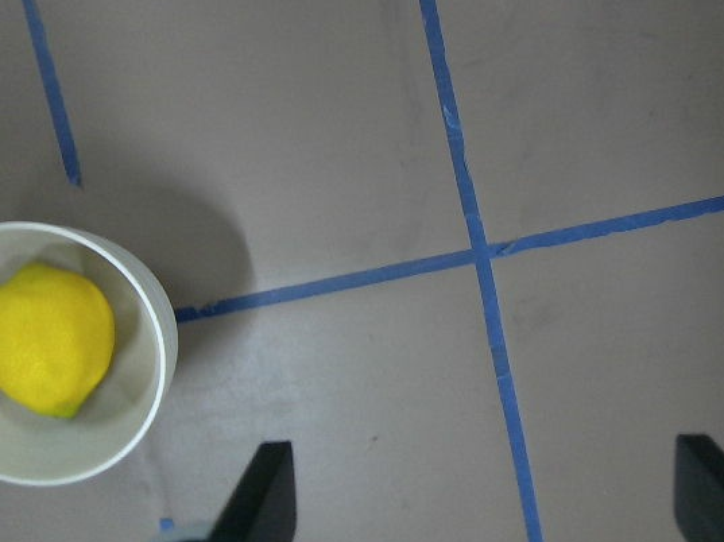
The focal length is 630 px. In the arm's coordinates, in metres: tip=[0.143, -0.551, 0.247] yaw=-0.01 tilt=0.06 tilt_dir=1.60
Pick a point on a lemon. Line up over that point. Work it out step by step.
Lemon: at (55, 314)
Going straight down, the gripper lands at: (455, 294)
Gap right in the picture ~ -0.229 m
Gap up in the picture ~ 0.003 m
Picture right, in the arm's axes = (cos(yaw), sin(yaw)) = (cos(-0.01), sin(-0.01)) = (1.000, -0.010)
Picture up, in the arm's axes = (-sin(yaw), cos(yaw)) = (0.010, 1.000)
Move = gap right * picture right + gap up * picture up = -0.229 * (1.000, -0.010) + 0.003 * (0.010, 1.000) = (-0.229, 0.005) m
Goal = tip + move = (0.143, -0.551) + (-0.229, 0.005) = (-0.086, -0.546) m
Length of the move = sqrt((-0.229)**2 + 0.005**2) = 0.229 m
Lined up already (within 0.02 m)? 0.229 >= 0.02, so no
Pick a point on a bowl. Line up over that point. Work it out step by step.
Bowl: at (43, 449)
Going straight down, the gripper lands at: (455, 294)
Gap right in the picture ~ -0.247 m
Gap up in the picture ~ -0.080 m
Picture right, in the arm's axes = (cos(yaw), sin(yaw)) = (cos(-0.01), sin(-0.01)) = (1.000, -0.010)
Picture up, in the arm's axes = (-sin(yaw), cos(yaw)) = (0.010, 1.000)
Move = gap right * picture right + gap up * picture up = -0.247 * (1.000, -0.010) + (-0.080) * (0.010, 1.000) = (-0.248, -0.078) m
Goal = tip + move = (0.143, -0.551) + (-0.248, -0.078) = (-0.105, -0.629) m
Length of the move = sqrt((-0.248)**2 + (-0.078)**2) = 0.260 m
Lined up already (within 0.02 m)? 0.260 >= 0.02, so no
